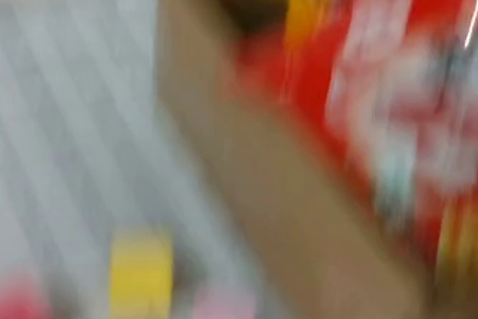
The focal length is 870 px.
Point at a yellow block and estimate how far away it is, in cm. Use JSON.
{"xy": [139, 257], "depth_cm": 51.2}
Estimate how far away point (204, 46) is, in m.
0.53
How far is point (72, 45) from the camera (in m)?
0.68
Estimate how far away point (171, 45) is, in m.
0.57
